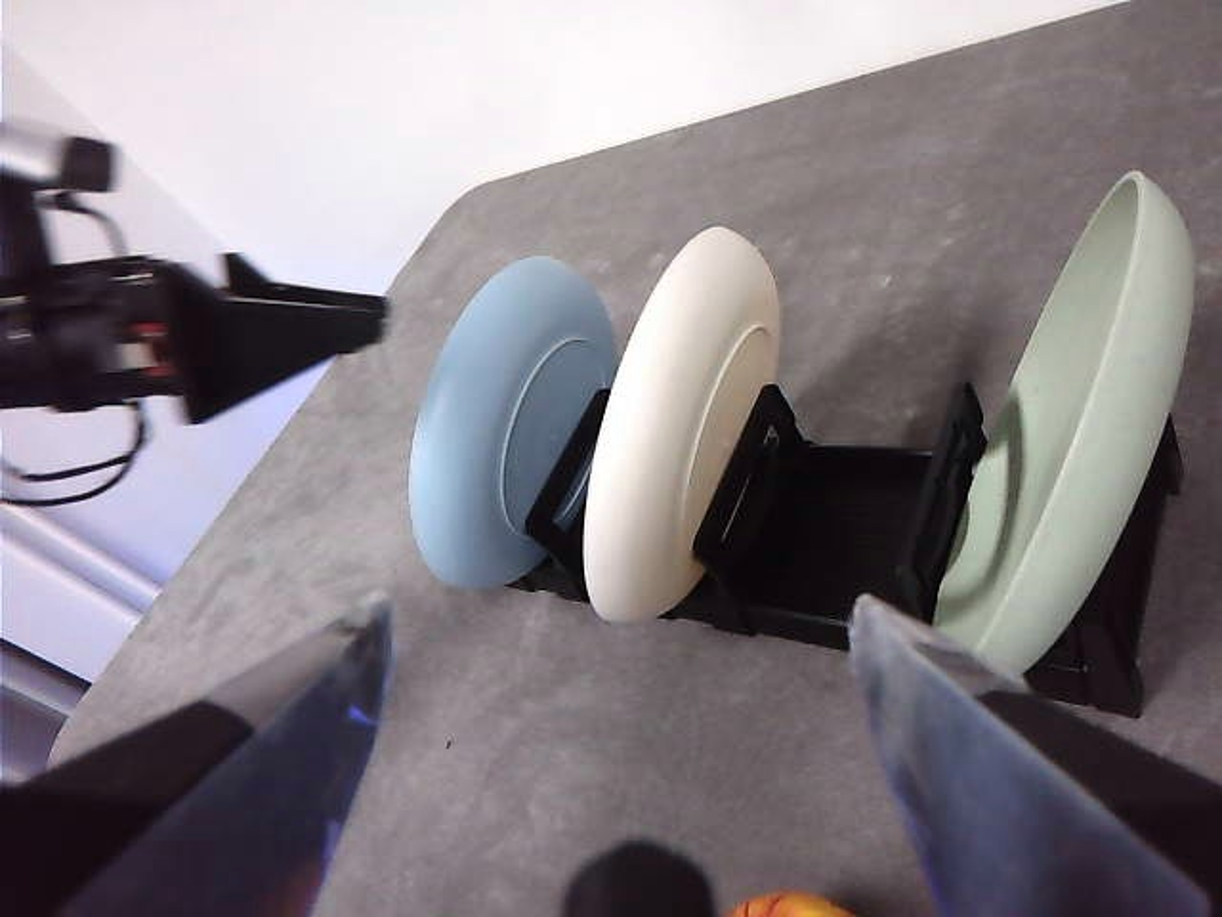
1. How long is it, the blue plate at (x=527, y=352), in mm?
184 millimetres.
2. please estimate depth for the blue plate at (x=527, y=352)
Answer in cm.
45.2 centimetres.
